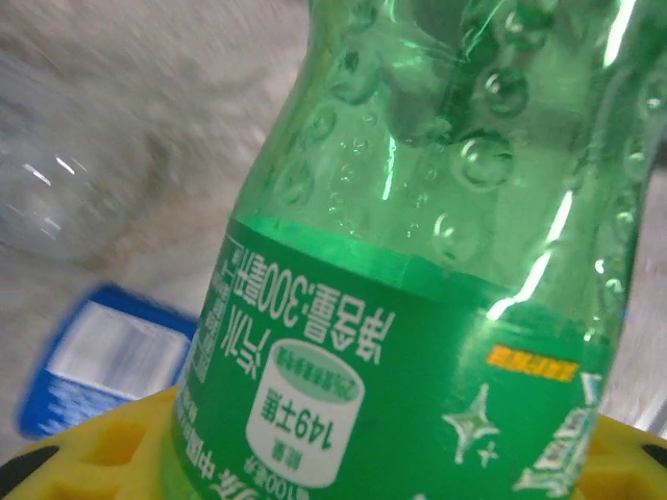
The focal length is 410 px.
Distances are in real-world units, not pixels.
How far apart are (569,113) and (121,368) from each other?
0.136 m

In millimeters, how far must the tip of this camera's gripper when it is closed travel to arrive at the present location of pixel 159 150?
163

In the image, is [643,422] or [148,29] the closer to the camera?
[148,29]

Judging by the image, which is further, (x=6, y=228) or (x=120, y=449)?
(x=6, y=228)

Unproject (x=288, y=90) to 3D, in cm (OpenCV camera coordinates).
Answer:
(-2.8, -8.9, 22.6)

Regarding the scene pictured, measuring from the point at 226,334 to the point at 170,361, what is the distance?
0.283 feet

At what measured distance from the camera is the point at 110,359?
12.8 centimetres

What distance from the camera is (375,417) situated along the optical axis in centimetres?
5.0

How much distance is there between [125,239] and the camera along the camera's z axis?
0.187 m

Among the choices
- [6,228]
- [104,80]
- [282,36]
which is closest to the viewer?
[6,228]

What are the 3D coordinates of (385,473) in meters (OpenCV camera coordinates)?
(0.006, 0.027, 0.049)

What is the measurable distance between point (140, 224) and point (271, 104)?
93 mm

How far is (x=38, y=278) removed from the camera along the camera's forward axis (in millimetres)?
173

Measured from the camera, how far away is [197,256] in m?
0.194

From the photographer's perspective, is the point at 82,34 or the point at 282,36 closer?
the point at 82,34

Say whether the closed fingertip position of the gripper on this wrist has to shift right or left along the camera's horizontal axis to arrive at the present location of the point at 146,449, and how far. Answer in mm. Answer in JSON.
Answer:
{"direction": "left", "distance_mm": 31}

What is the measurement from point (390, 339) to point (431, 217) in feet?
0.063

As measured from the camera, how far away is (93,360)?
0.126 metres

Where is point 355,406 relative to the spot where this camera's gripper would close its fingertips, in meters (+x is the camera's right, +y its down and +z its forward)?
(0.001, -0.015, -0.042)

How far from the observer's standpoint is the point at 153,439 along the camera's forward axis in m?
0.066

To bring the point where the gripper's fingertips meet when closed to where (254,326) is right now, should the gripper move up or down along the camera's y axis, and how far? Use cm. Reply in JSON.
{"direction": "up", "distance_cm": 2.4}

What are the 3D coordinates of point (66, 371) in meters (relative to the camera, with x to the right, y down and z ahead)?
(-0.083, 0.037, 0.123)

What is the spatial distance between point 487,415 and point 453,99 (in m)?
0.047

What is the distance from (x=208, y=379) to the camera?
0.062 metres

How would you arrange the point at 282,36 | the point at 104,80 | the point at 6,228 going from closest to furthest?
the point at 6,228
the point at 104,80
the point at 282,36

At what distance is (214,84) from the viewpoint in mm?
214

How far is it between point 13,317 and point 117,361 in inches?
3.00
